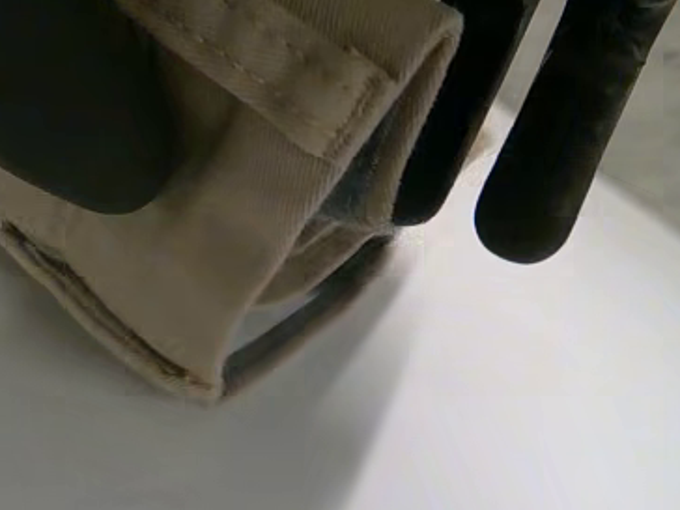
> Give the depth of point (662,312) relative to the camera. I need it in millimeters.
roughly 505 mm
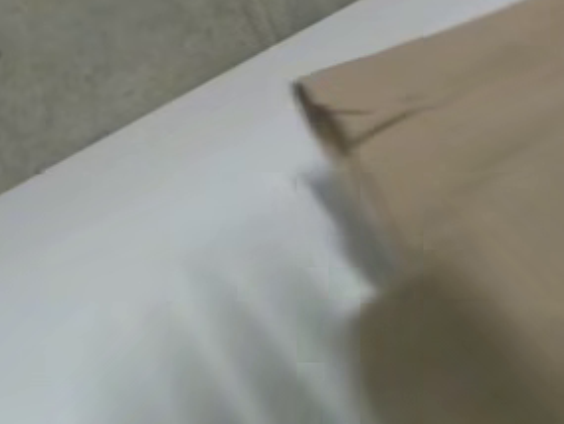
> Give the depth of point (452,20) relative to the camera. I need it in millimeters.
roughly 607 mm
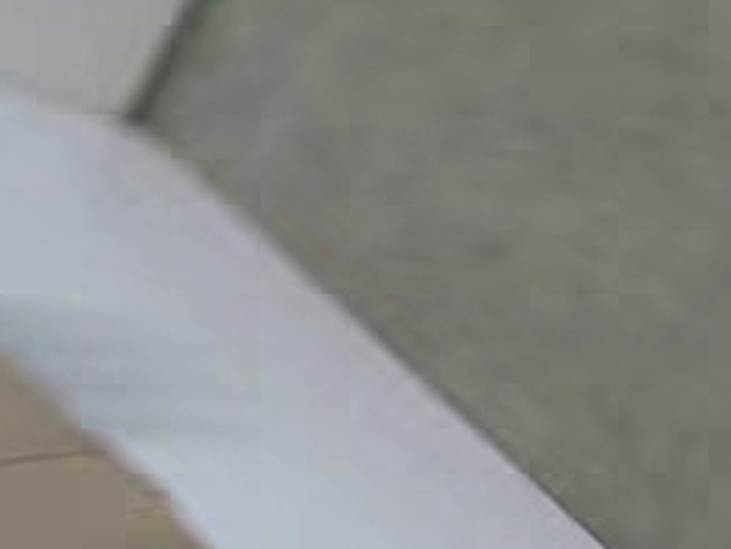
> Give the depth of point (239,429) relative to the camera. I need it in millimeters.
roughly 603 mm
